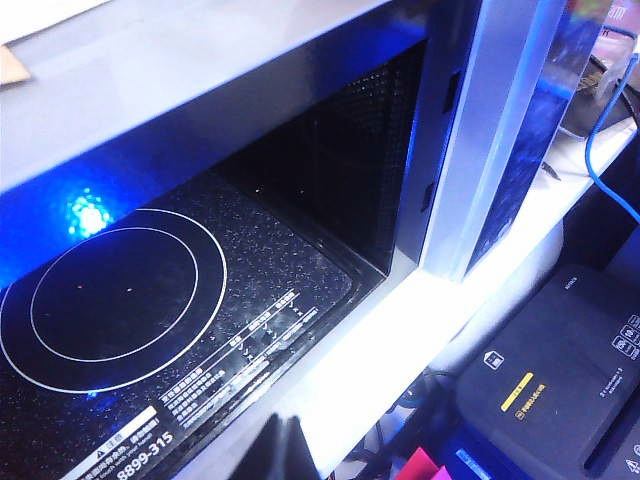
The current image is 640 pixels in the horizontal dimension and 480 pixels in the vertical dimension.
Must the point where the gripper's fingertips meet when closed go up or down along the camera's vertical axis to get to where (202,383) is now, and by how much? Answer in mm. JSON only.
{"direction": "down", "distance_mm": 53}

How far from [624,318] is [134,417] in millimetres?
641

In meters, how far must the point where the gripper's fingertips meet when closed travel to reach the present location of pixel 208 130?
0.083

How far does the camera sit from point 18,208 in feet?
0.336

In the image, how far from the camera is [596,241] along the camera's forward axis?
683 millimetres

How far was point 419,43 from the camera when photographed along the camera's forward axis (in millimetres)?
200

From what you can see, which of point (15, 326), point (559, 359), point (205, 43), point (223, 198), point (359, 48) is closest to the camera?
point (205, 43)

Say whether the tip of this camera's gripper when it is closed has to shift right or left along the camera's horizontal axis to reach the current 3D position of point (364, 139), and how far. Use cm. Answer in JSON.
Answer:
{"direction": "right", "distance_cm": 3.0}

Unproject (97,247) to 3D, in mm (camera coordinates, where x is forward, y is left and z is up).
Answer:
(362, 183, -5)

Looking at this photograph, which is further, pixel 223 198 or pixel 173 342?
pixel 223 198

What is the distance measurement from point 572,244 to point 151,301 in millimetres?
637

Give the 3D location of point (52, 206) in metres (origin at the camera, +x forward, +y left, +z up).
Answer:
(0.109, 0.066, 0.008)

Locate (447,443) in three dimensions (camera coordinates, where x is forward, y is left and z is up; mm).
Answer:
(606, -158, -269)

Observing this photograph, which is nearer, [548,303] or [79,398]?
[79,398]

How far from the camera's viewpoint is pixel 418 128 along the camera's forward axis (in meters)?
0.243

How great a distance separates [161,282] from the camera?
340 millimetres

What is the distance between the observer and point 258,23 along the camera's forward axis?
0.464 ft

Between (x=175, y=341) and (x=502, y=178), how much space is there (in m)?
0.241

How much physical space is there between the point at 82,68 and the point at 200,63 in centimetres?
3.1

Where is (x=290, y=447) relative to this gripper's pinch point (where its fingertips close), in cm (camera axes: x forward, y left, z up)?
(-0.8, -0.2, -0.1)

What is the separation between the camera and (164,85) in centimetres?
11.9

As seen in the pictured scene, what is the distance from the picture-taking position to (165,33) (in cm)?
13.6

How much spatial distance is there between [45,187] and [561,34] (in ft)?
0.753

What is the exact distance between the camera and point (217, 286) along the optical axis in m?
0.337

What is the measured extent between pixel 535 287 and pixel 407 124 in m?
0.552

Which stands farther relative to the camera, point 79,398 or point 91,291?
point 91,291

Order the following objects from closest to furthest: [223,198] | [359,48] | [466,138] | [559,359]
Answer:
[359,48] → [466,138] → [223,198] → [559,359]
